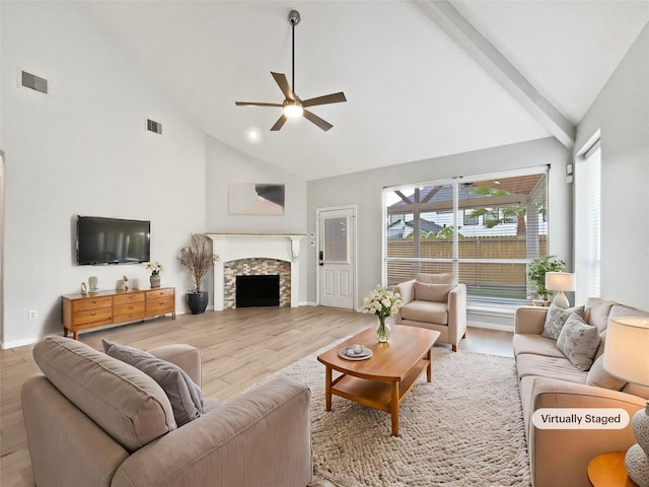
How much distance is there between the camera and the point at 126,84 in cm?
474

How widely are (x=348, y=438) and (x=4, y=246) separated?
451 centimetres

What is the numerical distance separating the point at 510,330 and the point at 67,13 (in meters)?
7.55

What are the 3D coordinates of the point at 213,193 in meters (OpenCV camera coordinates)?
(-2.25, -1.02, 6.06)

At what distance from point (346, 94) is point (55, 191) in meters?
4.09

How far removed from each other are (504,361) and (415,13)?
11.8 ft

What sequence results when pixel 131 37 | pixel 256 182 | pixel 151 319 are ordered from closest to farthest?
1. pixel 131 37
2. pixel 151 319
3. pixel 256 182

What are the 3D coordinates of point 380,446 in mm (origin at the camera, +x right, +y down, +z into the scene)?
(349, 1261, 1856)

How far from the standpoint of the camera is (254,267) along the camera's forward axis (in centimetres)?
625

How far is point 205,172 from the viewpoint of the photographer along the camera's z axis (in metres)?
6.02

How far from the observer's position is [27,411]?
4.42ft

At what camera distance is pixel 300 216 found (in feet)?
21.3

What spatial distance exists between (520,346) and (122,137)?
19.3 ft

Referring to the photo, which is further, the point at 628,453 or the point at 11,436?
the point at 11,436

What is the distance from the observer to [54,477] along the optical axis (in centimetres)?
120

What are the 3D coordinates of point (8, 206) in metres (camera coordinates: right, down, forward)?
(-3.82, -0.45, 3.62)

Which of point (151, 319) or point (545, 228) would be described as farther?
point (151, 319)

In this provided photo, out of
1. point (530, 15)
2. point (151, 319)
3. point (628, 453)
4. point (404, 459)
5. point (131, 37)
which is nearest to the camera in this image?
point (628, 453)

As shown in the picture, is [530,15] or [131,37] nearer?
[530,15]

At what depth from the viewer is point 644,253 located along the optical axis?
80.9 inches

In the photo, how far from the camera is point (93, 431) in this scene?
3.24 ft

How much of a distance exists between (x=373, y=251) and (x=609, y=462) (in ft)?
14.7

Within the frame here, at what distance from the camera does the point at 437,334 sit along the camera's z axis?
2861 mm
